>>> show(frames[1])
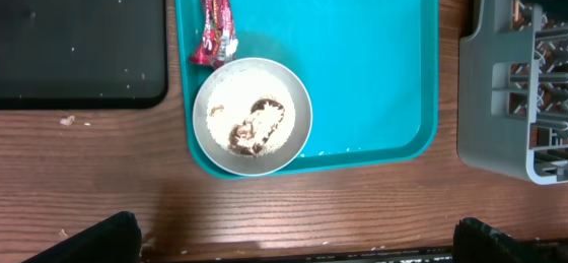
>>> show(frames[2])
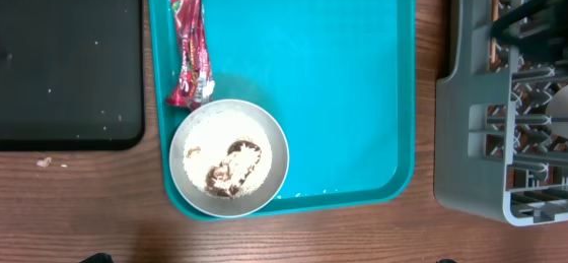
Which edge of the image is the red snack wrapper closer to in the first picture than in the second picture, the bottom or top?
top
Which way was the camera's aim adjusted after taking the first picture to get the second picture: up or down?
up
